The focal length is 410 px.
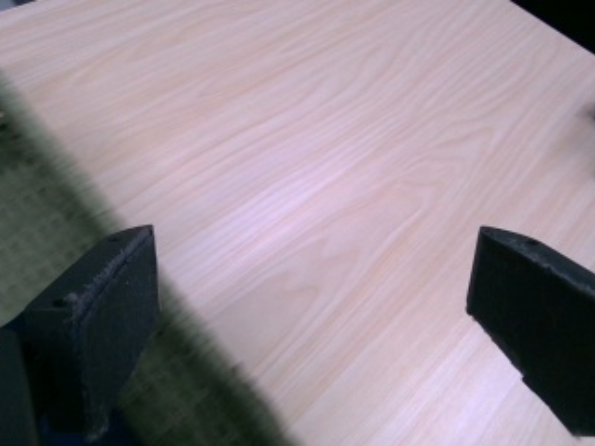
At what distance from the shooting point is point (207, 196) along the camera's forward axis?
29.1cm

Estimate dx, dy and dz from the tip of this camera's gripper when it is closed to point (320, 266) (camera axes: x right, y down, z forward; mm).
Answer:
(11, 23, 166)

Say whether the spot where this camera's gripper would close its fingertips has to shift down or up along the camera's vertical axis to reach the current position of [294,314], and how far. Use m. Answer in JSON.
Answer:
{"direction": "down", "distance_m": 0.052}

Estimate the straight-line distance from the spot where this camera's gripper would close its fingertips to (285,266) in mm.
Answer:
163

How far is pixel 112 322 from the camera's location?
0.072m

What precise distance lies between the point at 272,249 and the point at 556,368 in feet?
0.704

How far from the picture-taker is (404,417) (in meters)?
0.243

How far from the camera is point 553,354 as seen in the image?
76mm

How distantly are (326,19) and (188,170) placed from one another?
0.787 ft

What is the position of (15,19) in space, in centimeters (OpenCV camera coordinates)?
(-25.0, -18.1, 34.4)

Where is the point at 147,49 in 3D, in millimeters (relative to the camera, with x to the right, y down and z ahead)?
(-134, -156, 354)

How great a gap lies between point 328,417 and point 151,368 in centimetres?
10.5

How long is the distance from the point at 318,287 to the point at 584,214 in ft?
0.819

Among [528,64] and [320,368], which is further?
[528,64]

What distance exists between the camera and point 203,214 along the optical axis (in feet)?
0.929

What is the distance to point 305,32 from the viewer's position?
40.5 centimetres

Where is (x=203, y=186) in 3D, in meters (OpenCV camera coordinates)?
(-0.069, -0.027, 0.294)

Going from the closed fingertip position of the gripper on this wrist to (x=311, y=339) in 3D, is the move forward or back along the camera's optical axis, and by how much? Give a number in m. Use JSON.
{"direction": "forward", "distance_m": 0.141}

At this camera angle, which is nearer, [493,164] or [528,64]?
[493,164]

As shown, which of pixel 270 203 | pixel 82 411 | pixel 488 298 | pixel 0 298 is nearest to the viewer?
pixel 82 411

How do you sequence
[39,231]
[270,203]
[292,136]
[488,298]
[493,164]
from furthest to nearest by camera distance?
[493,164] > [292,136] > [270,203] > [39,231] > [488,298]

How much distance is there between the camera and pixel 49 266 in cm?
23.8

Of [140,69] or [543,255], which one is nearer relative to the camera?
[543,255]

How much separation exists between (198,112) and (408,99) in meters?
0.194

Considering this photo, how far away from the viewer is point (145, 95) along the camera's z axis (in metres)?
0.327

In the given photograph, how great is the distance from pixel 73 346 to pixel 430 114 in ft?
1.225

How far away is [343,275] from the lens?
0.917 feet
